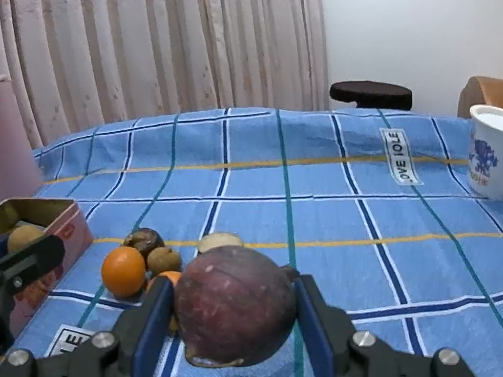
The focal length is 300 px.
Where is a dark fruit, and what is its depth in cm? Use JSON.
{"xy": [236, 306], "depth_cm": 9.4}
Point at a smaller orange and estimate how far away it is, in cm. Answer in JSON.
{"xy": [124, 264], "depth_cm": 20.9}
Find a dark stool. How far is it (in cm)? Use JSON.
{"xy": [371, 94], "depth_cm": 172.3}
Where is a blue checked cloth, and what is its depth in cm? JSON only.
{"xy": [417, 262], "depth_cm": 20.1}
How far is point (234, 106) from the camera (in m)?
1.614
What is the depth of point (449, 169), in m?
0.321
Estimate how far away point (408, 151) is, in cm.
33.6
